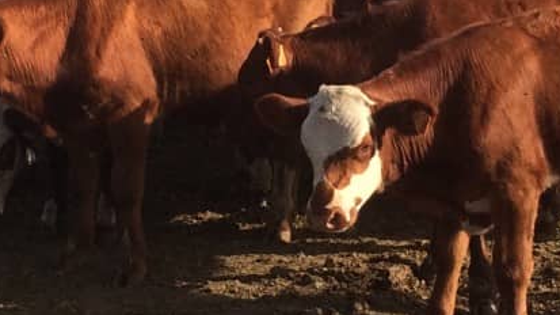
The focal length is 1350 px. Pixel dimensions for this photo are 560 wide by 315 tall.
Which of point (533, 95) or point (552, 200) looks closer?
point (533, 95)

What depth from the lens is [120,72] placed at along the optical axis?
765 cm

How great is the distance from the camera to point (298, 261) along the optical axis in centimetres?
798

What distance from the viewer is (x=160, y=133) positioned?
10015mm

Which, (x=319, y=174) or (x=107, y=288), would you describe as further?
(x=107, y=288)

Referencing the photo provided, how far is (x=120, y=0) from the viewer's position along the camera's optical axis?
7832 millimetres

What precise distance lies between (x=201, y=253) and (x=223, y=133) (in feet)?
5.67

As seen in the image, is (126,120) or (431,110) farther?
(126,120)

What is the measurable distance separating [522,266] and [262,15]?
9.33ft

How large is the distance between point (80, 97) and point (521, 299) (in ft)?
9.24

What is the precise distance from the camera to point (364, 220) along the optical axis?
338 inches

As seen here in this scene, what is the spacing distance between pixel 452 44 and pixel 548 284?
1803mm

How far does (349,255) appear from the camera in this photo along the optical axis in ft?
26.3

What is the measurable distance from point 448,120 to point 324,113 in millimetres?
629

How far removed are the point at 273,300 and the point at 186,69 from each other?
1.53 meters

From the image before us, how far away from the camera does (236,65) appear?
815 centimetres

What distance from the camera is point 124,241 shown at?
334 inches

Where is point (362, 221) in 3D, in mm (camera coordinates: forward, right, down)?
(8570, 526, 410)

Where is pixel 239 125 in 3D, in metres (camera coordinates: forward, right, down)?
(8.09, -0.24, -0.19)

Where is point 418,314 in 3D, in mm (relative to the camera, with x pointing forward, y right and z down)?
(7152, 734, 831)

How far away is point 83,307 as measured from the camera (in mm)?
7347
